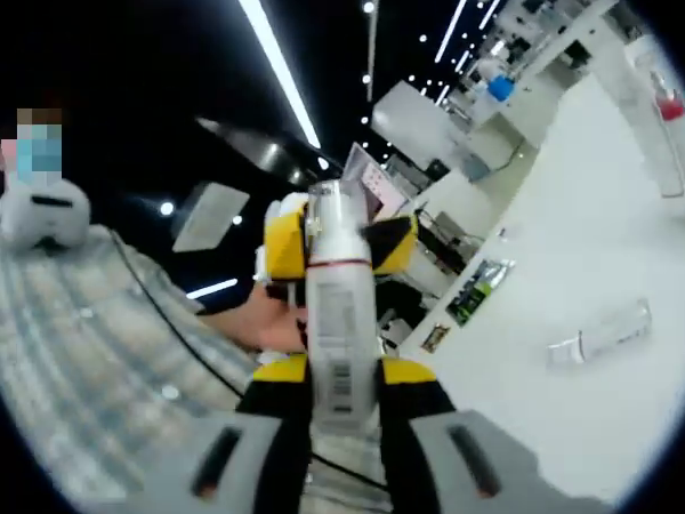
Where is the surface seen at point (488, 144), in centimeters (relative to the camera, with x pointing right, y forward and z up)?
(217.2, 279.6, 167.0)

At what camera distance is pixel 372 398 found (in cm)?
9.6

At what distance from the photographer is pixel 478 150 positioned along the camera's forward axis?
290.2 cm

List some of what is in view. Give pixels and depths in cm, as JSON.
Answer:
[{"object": "white bottle", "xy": [339, 322], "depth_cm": 10.2}]

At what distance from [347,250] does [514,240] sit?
45.0 centimetres

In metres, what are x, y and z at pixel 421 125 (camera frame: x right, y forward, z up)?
(1.513, 3.890, 2.516)

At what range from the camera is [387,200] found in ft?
2.188

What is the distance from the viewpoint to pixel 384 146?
17.261 ft

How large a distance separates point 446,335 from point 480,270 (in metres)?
0.162

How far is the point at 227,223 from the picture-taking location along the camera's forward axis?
2919 mm

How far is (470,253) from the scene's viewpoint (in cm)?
194.8

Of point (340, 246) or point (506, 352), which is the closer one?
point (340, 246)

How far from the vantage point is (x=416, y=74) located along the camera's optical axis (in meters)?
4.161

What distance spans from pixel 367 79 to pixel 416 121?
4.377ft

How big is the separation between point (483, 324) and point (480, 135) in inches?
142.00

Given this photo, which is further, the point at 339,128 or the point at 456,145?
the point at 339,128

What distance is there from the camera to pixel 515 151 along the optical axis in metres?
2.702
